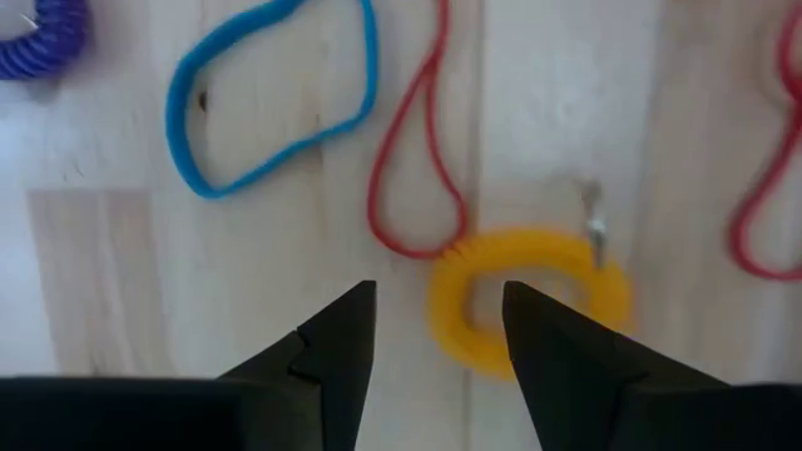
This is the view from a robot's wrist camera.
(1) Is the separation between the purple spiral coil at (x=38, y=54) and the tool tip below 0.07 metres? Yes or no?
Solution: No.
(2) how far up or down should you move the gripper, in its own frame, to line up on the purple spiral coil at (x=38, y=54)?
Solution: 0.061 metres up.
